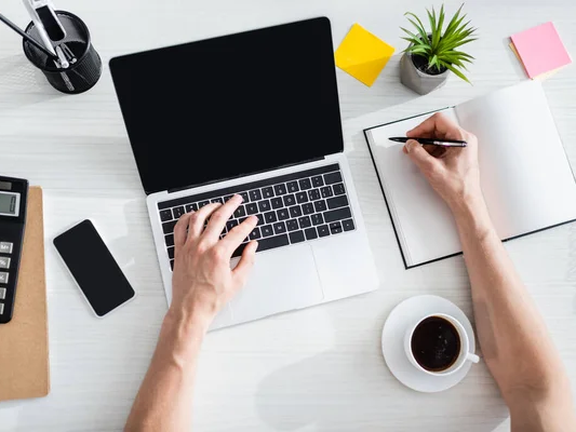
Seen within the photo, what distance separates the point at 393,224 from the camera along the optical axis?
101cm

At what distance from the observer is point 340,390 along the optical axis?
0.96m

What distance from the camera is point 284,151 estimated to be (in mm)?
974

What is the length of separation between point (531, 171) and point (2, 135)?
0.98 metres

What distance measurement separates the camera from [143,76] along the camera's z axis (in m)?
0.88

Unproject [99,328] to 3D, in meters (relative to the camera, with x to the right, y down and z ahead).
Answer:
(-0.33, 0.20, 0.95)

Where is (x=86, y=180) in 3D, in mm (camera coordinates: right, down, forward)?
(-373, -65, 998)

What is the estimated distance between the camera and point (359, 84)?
106 centimetres

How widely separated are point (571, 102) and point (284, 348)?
74 cm

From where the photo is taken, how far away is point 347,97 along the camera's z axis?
1051 millimetres

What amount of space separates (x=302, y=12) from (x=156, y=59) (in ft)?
1.15

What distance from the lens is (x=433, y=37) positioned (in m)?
0.96

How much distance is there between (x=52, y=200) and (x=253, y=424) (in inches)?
21.5

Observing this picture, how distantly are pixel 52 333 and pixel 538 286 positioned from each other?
35.1 inches

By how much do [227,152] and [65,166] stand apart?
31 cm

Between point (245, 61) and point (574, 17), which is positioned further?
point (574, 17)

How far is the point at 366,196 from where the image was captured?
3.35 ft

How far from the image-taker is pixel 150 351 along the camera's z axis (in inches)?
37.5

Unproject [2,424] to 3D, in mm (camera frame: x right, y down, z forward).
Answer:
(-487, 357, 916)
